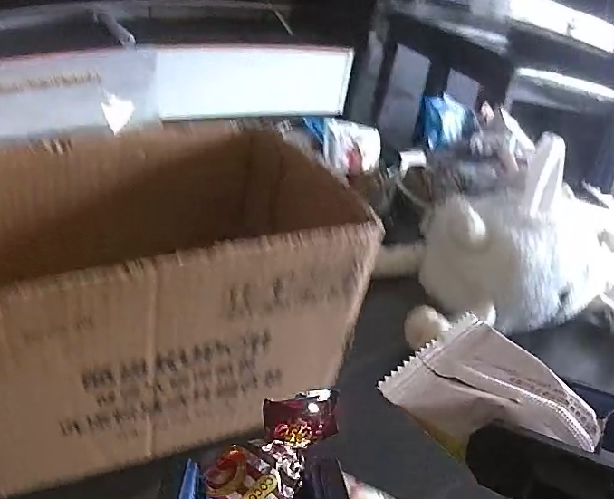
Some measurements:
**The spot at pixel (x=467, y=415) — depth?**
About 0.139 m.

**The spot at pixel (x=388, y=289) — depth?**
About 0.522 m.

**The spot at pixel (x=110, y=438) — depth?**
About 0.281 m.

**The spot at pixel (x=534, y=493) — depth?**
About 0.115 m.

**The spot at pixel (x=285, y=45) — depth?**
About 1.494 m.

